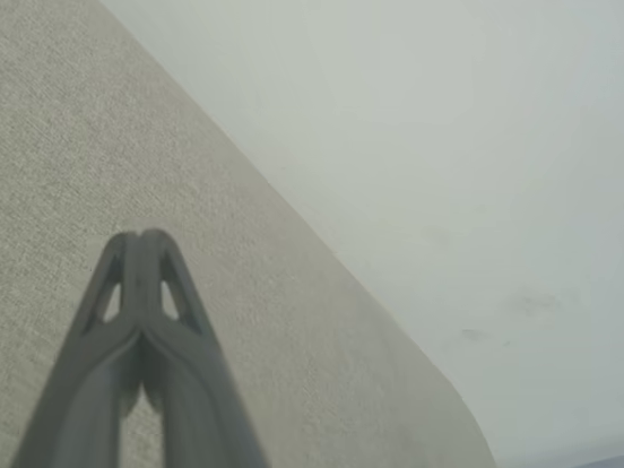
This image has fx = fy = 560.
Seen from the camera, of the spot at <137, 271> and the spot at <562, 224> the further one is the spot at <562, 224>.
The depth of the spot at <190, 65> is 61.2 cm.
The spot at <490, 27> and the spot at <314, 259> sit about 34.4 cm from each other.
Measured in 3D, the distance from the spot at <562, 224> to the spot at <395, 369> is 43.7 cm.
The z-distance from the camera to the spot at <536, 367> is 102.4 cm.
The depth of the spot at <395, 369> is 49.2 cm.
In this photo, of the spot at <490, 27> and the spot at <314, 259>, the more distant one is the spot at <490, 27>.
